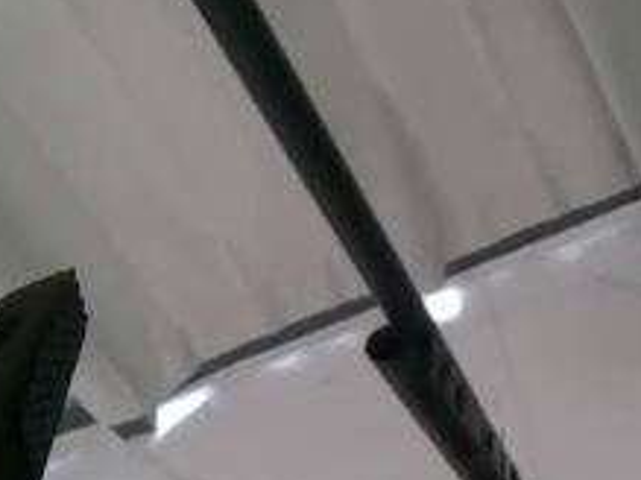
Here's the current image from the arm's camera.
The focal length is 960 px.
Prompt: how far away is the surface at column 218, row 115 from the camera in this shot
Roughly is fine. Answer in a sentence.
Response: The distance between the lens and the surface at column 218, row 115 is 129 centimeters.

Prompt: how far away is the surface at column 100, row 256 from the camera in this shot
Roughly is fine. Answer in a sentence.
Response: The distance between the lens and the surface at column 100, row 256 is 143 centimeters.

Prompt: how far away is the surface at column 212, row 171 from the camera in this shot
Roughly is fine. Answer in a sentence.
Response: The distance between the lens and the surface at column 212, row 171 is 135 centimeters.

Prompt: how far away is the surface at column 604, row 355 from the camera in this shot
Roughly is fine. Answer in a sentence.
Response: The distance between the lens and the surface at column 604, row 355 is 129 centimeters.

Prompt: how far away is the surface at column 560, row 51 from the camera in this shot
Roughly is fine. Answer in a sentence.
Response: The distance between the lens and the surface at column 560, row 51 is 130 centimeters.

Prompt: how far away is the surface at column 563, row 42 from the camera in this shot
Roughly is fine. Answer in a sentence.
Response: The distance between the lens and the surface at column 563, row 42 is 129 centimeters.

